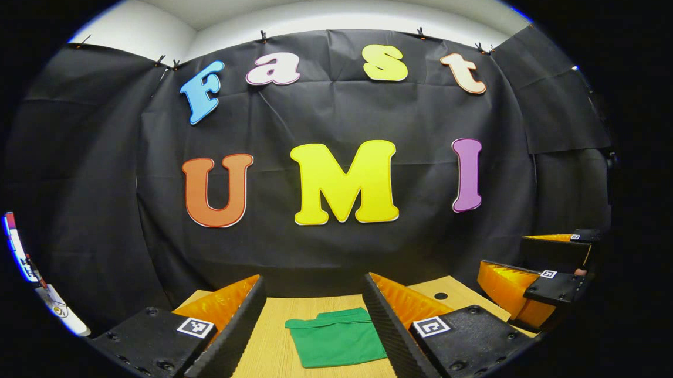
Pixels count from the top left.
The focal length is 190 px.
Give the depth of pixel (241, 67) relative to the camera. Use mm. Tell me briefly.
Somewhere near 495 millimeters.
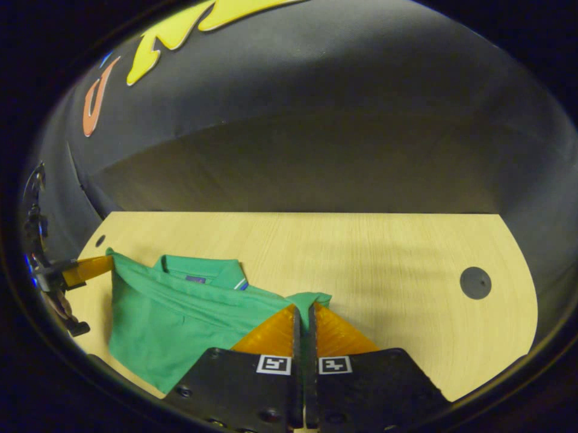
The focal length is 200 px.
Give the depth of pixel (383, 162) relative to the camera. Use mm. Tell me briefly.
Somewhere near 193 millimeters.
